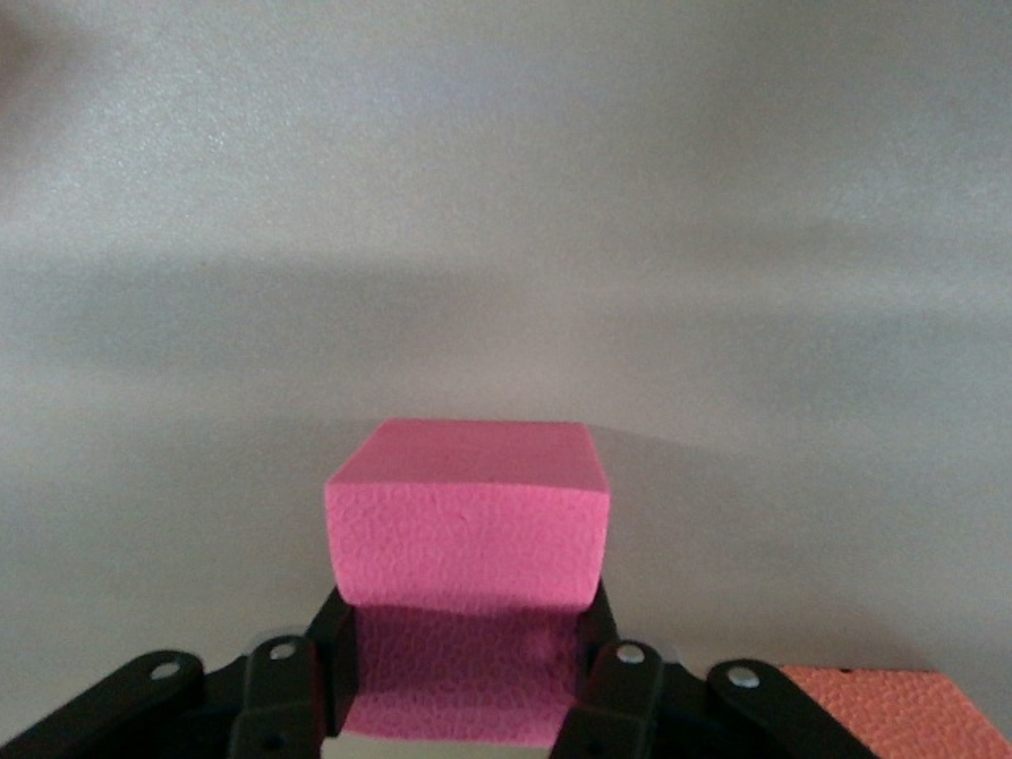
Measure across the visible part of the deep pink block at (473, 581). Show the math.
Physical span ≈ 5.6 cm
Edge pixels: (337, 579), (596, 584)
Apparent span = √((596 − 337)² + (584 − 579)²) = 259 px
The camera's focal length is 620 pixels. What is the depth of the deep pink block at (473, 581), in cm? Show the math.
Depth = focal length × physical span ÷ apparent span = 620 × 5.6 ÷ 259 = 13.4 cm
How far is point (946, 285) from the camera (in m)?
0.173
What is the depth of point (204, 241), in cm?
17.3
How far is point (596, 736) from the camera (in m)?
0.086
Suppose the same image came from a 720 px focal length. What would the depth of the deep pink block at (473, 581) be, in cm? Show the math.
Depth = focal length × physical span ÷ apparent span = 720 × 5.6 ÷ 259 = 15.6 cm
